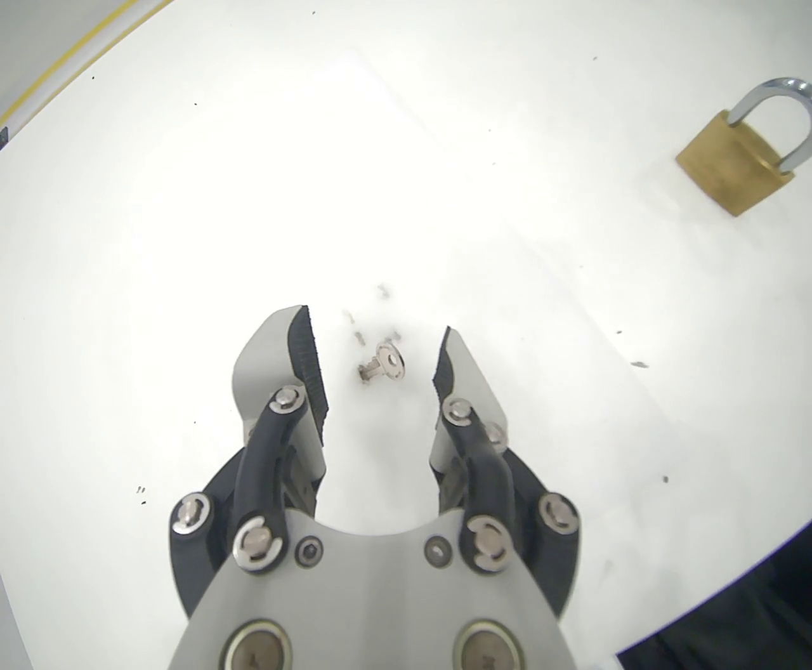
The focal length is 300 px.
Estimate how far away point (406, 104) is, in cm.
18.9
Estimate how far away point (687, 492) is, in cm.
12.8
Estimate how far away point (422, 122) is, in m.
0.18
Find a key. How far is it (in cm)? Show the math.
Position in the image: (382, 364)
Endpoints: (378, 343), (382, 375)
Size in pixels = √((382 - 378)² + (375 - 343)²) = 32 px
Physical size ≈ 1.7 cm
Depth = focal length · physical size / size in pixels = 300 · 1.7 / 32 = 15.9 cm
